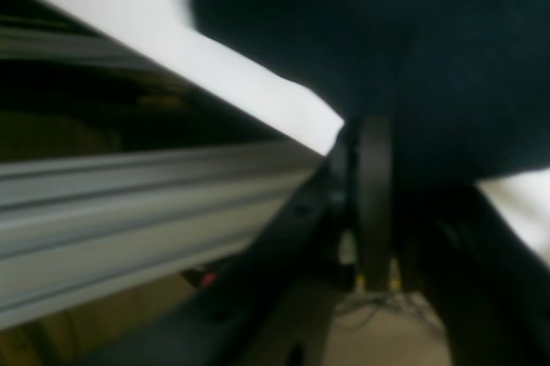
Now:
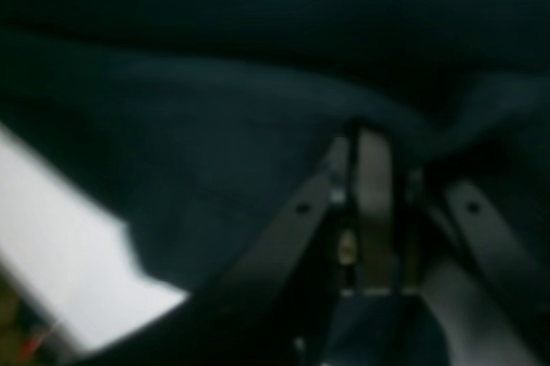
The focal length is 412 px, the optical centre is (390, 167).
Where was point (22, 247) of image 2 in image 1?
[116, 6]
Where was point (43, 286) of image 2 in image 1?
[146, 43]
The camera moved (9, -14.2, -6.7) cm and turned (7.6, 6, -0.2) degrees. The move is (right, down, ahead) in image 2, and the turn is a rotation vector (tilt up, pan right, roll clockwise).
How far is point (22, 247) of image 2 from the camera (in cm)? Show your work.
Same point in image 1: (116, 6)
Lens distortion: small
Without the rotation = (116, 6) rotated by (-7.6, -6, 0.2) degrees = (64, 55)
Shift in y = 55 - 247 = -192 px
Pixels from centre = 55 - 167 = -112 px
Depth = (focal length * move down - pixels from centre * move ahead) / shift = (412 * (-14.2) - (-112) * (-6.7)) / (-192) = (-5850.4 - 750.4) / (-192) = -6600.8 / (-192) = 34.4 cm
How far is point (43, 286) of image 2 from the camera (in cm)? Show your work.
Same point in image 1: (146, 43)
Lens distortion: small
Without the rotation = (146, 43) rotated by (-7.6, -6, 0.2) degrees = (93, 93)
Shift in y = 93 - 286 = -193 px
Pixels from centre = 93 - 167 = -74 px
Depth = (focal length * move down - pixels from centre * move ahead) / shift = (412 * (-14.2) - (-74) * (-6.7)) / (-193) = (-5850.4 - 495.8) / (-193) = -6346.2 / (-193) = 32.9 cm
